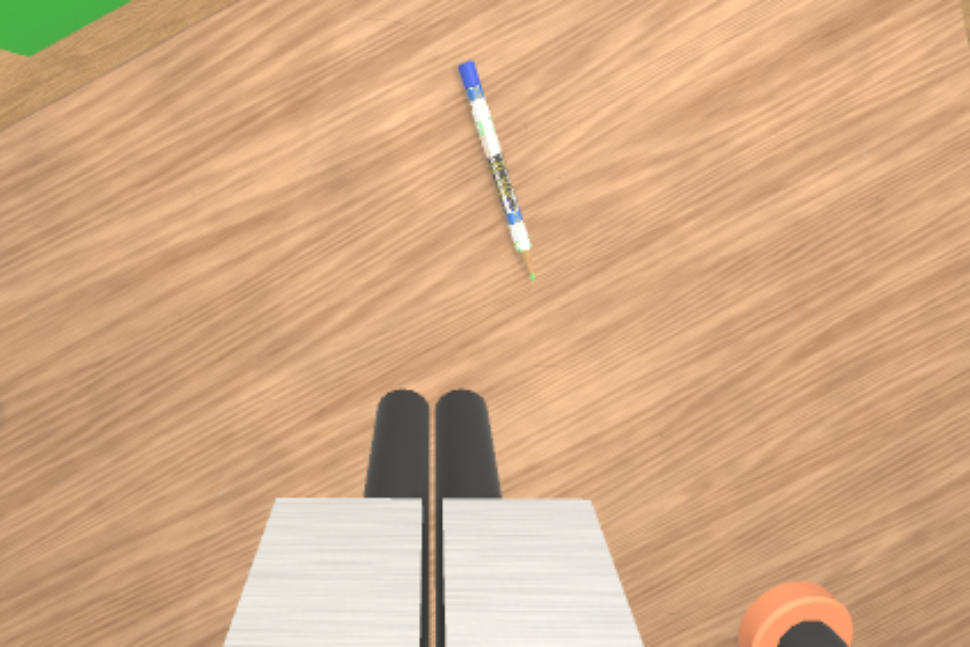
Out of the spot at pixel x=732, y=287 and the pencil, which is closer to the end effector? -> pencil
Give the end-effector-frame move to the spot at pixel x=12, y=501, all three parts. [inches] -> left by 11.1, down by 8.2, forward by 8.1
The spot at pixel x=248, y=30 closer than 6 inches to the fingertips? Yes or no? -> No.
